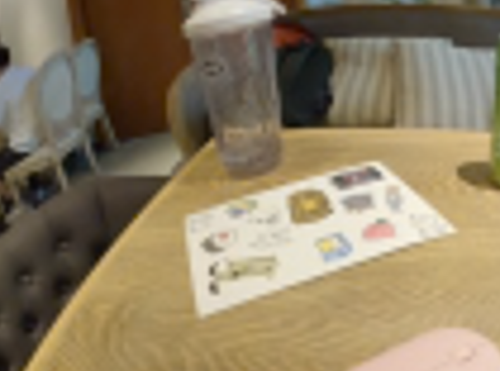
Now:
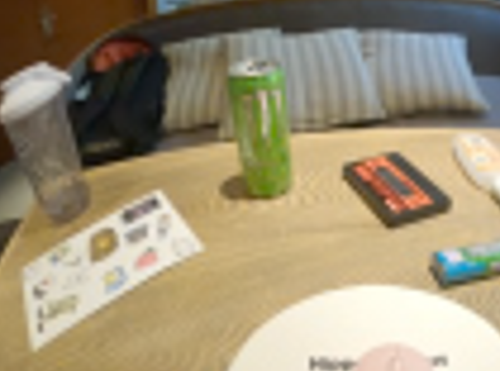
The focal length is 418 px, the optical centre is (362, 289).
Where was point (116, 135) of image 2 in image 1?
hidden
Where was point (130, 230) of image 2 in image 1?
[347, 197]
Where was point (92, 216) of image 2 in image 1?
[288, 175]
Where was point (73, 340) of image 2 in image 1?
[270, 312]
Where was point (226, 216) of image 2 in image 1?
[472, 201]
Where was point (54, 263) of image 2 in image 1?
[235, 217]
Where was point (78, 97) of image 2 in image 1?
hidden
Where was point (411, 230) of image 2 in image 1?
out of view
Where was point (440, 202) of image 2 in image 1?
out of view
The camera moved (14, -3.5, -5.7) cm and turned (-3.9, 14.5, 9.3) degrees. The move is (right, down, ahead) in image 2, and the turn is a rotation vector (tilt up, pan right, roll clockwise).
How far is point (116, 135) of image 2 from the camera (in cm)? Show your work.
Same point in image 1: hidden, so can't triangulate
Depth by eye ≈ 98.9 cm
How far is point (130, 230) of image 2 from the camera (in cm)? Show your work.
Same point in image 1: (347, 197)
Lens distortion: too large to triangulate
Depth by eye ≈ 42.3 cm
